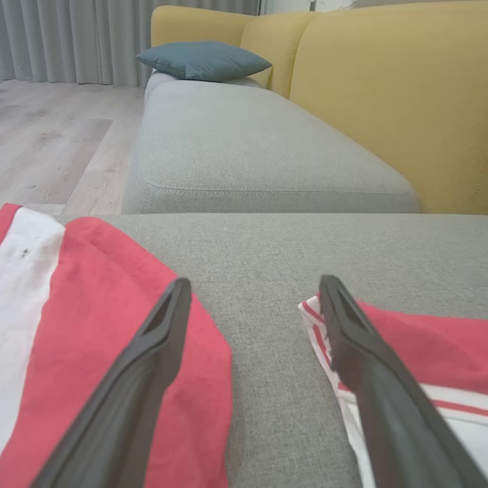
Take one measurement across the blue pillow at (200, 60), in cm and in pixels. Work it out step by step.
Physical span: about 65.7 cm
Endpoints: (136, 57), (270, 64)
Apparent span = sqrt((270 - 136)^2 + (64 - 57)^2) = 134 px
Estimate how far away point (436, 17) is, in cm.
68.6
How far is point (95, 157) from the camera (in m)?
1.509
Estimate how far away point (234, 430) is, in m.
0.168
